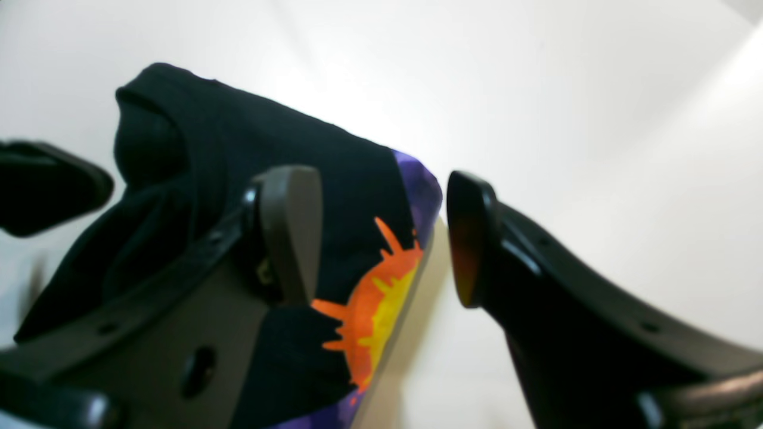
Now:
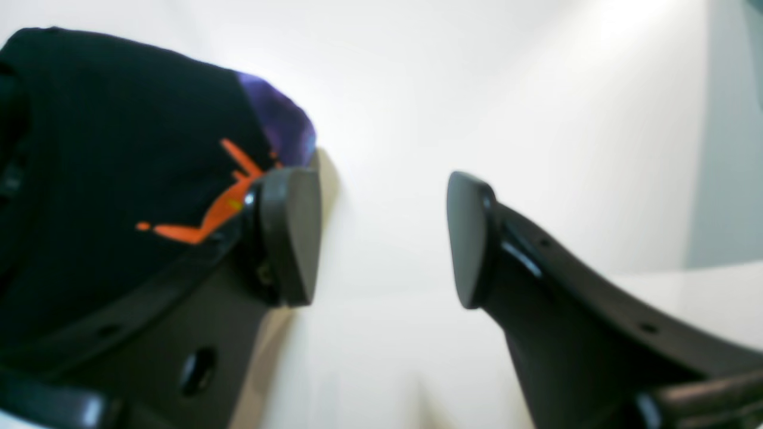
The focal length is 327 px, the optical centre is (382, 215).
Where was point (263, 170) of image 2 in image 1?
[404, 249]
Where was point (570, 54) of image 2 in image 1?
[705, 136]
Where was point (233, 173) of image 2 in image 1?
[380, 251]
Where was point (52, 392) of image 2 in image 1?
on the gripper
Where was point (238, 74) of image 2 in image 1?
[395, 152]
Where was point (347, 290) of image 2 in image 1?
[459, 371]
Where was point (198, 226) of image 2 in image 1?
[344, 303]
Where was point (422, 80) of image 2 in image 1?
[543, 152]
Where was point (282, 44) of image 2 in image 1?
[403, 105]
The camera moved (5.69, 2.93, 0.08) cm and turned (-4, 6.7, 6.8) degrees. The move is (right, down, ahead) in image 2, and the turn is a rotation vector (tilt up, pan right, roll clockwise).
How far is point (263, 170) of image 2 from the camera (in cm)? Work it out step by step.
Same point in image 1: (404, 249)
Lens distortion: small
Without the rotation = (404, 249) rotated by (4, -6.7, -6.8) degrees = (368, 225)
Disparity in x = 368 - 263 = 105 px
Pixels from centre = 368 - 382 = -14 px
Depth = (focal length · move right - pixels from centre · move ahead) / disparity = (327 · 5.69 - (-14) · 0.08) / 105 = (1860.63 - (-1.12)) / 105 = 1861.75 / 105 = 17.7 cm
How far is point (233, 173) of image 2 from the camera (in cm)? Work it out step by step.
Same point in image 1: (380, 251)
Lens distortion: small
Without the rotation = (380, 251) rotated by (4, -6.7, -6.8) degrees = (345, 230)
Disparity in x = 345 - 233 = 112 px
Pixels from centre = 345 - 382 = -37 px
Depth = (focal length · move right - pixels from centre · move ahead) / disparity = (327 · 5.69 - (-37) · 0.08) / 112 = (1860.63 - (-2.96)) / 112 = 1863.59 / 112 = 16.6 cm
